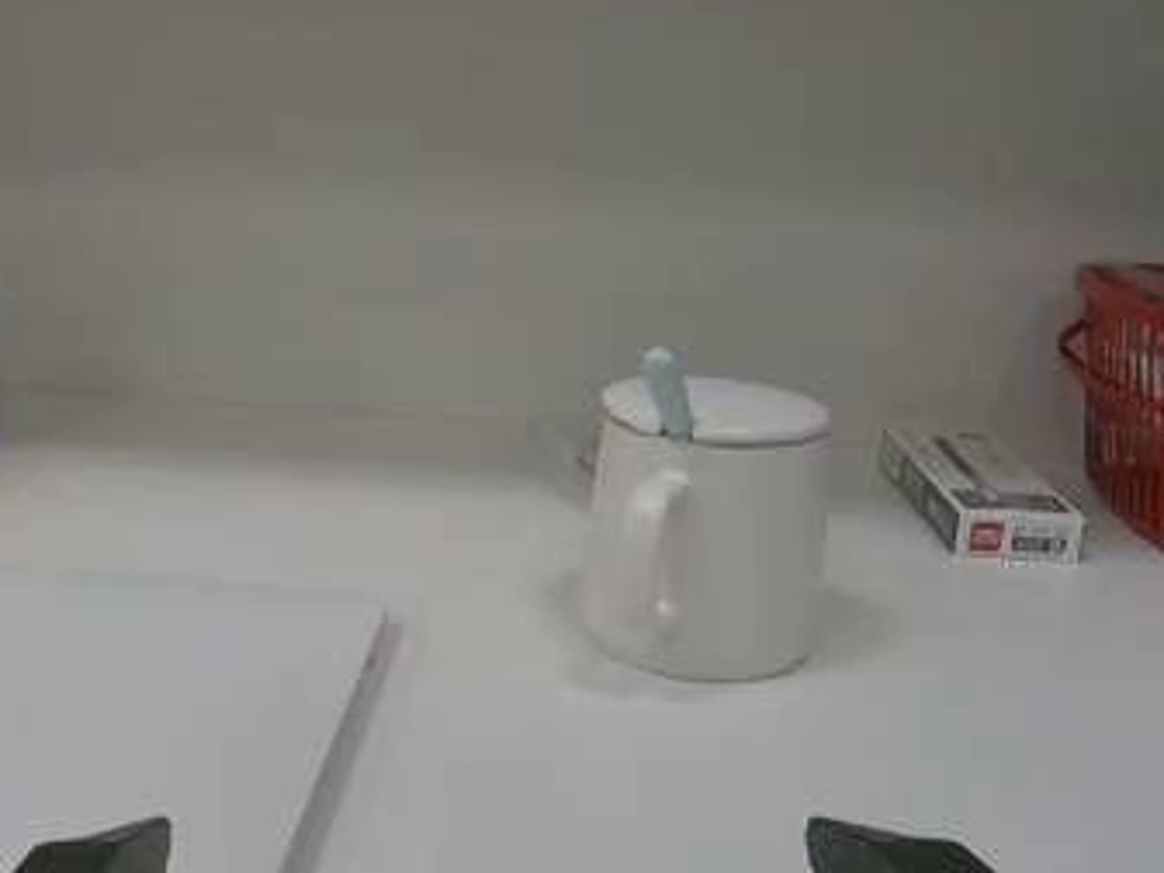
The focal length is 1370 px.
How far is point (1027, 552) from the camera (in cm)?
62.8
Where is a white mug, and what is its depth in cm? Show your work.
Location: (704, 545)
Opposite edges: (697, 678), (714, 380)
Apparent span = √((714 - 697)² + (678 - 380)²) = 298 px
Actual span ≈ 11.1 cm
Distance from the camera = focal length · actual span / apparent span = 1370 · 11.1 / 298 = 51.0 cm
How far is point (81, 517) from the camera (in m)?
0.647
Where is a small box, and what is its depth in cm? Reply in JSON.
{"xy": [975, 493], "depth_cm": 64.5}
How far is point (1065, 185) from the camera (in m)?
0.739
